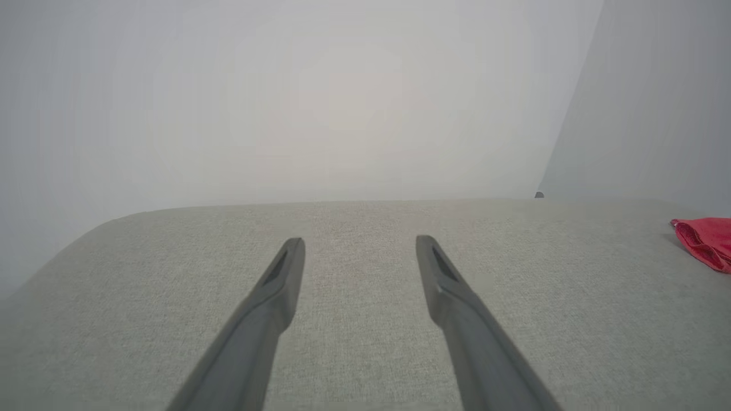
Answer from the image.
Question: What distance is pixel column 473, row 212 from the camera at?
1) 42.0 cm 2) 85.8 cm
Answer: 1

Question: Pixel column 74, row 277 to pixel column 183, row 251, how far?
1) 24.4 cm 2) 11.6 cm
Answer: 2

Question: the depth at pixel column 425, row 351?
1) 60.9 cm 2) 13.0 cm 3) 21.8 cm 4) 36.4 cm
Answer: 3

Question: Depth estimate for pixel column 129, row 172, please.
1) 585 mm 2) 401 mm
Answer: 1

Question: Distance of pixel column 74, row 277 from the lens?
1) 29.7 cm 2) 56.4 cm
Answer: 1

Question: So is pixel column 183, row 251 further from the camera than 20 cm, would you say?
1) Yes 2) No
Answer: 1

